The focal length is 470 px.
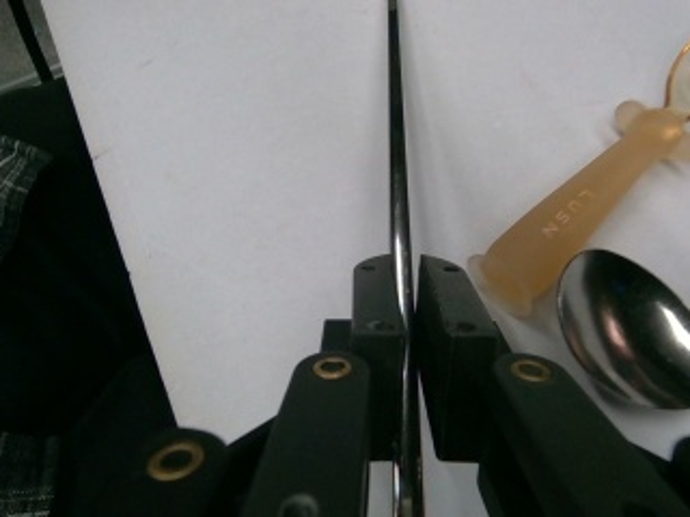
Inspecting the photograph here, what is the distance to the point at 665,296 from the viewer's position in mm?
116

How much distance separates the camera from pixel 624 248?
0.437 ft

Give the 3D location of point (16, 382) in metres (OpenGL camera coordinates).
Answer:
(-0.153, -0.058, -0.220)

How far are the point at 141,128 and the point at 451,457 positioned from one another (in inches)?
6.17

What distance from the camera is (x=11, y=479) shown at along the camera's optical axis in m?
0.194

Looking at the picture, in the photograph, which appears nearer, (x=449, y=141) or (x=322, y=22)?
(x=449, y=141)

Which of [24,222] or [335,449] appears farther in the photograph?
[24,222]

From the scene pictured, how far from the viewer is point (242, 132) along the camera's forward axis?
6.57 inches

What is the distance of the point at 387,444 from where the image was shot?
2.91 inches

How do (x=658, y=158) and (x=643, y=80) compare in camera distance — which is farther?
(x=643, y=80)

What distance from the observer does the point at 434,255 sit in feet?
0.456

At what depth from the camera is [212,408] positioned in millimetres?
129

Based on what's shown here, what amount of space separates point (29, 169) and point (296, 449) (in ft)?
0.800

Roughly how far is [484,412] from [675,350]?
67 mm

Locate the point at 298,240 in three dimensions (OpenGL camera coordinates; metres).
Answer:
(-0.014, 0.006, -0.147)

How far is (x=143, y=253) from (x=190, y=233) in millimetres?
16

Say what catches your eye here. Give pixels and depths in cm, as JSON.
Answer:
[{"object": "chopstick", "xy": [395, 130], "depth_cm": 15.8}]

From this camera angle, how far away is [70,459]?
21.5 centimetres
